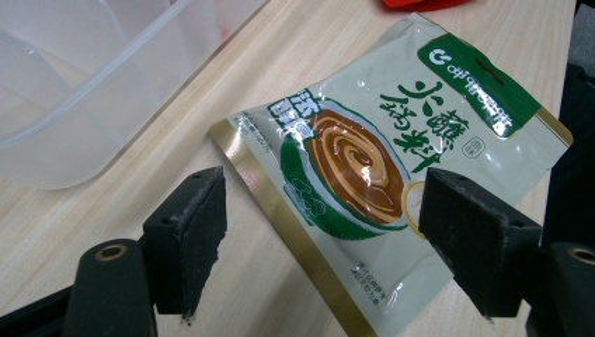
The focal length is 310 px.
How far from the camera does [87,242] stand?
0.420 feet

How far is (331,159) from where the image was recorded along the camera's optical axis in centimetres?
13.7

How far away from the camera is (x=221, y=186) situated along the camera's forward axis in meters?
0.090

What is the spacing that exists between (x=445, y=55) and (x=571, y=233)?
18.3 cm

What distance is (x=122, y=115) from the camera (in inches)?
5.00

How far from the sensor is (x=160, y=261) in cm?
6.5

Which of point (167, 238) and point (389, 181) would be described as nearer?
point (167, 238)

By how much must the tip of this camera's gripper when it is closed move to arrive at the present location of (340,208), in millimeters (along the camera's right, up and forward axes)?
(9, -10, 18)

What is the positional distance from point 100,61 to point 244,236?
128 millimetres

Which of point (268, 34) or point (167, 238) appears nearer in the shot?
point (167, 238)

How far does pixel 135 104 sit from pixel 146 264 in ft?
0.294

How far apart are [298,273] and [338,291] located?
1.9cm

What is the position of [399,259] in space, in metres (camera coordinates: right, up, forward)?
(0.044, -0.039, 0.131)

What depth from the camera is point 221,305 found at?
124 millimetres

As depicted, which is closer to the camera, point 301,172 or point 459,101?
point 301,172

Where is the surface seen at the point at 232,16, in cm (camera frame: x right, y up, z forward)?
(-3.7, 8.6, 17.1)

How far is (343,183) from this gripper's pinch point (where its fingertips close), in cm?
2.3

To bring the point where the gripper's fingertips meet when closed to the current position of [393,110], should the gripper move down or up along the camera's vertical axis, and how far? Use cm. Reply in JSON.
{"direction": "up", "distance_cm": 3.9}

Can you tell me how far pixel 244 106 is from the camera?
167 millimetres

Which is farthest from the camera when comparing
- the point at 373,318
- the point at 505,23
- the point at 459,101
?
the point at 505,23

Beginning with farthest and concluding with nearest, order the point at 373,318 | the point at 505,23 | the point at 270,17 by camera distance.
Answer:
the point at 505,23, the point at 270,17, the point at 373,318

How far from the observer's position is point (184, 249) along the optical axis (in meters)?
0.065

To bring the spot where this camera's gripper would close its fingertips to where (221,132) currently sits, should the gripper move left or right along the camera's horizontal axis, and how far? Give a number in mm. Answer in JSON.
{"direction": "left", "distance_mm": 46}

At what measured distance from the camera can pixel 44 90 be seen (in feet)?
0.479

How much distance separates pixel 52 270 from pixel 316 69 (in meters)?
0.162

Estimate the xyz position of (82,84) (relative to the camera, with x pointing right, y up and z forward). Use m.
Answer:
(-0.072, 0.028, 0.101)

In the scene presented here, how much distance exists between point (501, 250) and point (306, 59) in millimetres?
153
